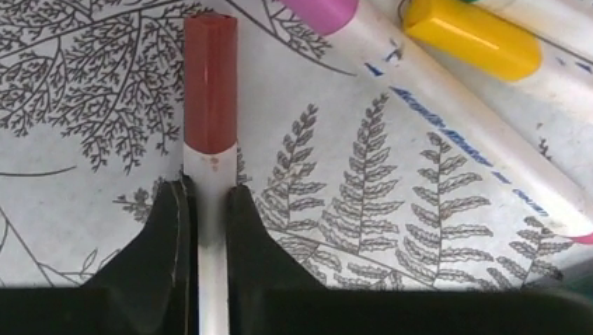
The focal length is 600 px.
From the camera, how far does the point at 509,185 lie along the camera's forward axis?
161 mm

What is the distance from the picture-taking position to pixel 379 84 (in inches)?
5.90

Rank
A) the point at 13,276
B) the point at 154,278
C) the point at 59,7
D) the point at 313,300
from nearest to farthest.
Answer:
the point at 313,300, the point at 154,278, the point at 59,7, the point at 13,276

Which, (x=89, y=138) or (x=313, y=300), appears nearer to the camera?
(x=313, y=300)

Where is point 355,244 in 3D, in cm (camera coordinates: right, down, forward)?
(1.5, 2.0, 16.7)

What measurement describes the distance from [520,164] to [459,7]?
42 mm

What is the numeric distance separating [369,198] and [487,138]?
33 mm

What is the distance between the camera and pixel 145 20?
0.435 feet

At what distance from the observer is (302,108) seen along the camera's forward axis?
14.9 cm

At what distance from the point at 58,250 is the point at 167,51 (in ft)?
0.195

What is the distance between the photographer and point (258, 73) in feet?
0.469

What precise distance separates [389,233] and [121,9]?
0.091 meters

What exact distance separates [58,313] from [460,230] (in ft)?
0.492

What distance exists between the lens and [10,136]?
137mm

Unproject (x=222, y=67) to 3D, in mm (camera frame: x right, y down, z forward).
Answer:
(-17, -22, 131)

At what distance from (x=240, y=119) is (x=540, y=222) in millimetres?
88

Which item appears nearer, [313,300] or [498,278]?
[313,300]

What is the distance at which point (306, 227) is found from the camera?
6.37 inches

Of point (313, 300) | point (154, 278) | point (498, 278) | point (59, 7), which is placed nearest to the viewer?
point (313, 300)

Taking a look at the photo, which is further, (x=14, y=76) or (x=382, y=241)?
(x=382, y=241)

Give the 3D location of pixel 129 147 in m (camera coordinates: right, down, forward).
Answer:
(-0.041, -0.005, 0.144)

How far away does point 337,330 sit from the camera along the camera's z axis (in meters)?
0.034

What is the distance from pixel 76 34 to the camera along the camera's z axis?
131mm
